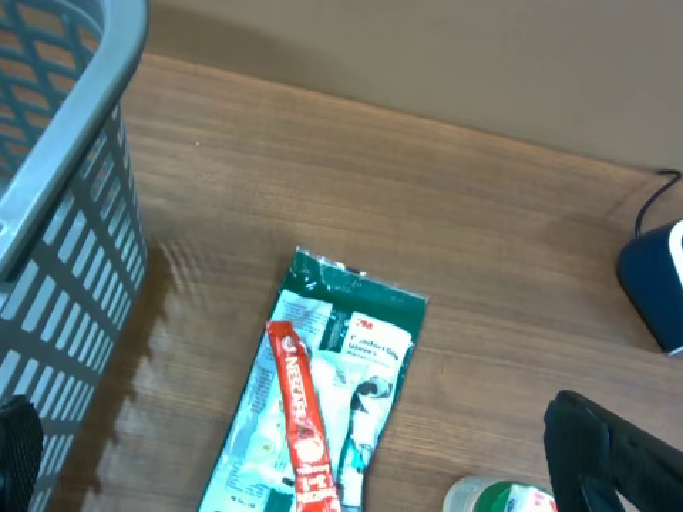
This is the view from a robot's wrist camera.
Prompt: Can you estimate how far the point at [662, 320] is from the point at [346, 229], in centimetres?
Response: 32.6 centimetres.

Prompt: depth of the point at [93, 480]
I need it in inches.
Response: 14.0 inches.

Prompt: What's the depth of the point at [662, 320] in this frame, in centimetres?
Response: 48.0 centimetres.

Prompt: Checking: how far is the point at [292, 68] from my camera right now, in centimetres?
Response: 52.8 centimetres.

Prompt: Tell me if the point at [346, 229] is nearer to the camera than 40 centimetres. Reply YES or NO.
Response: NO.

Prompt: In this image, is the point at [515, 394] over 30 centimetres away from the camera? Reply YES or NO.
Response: YES.

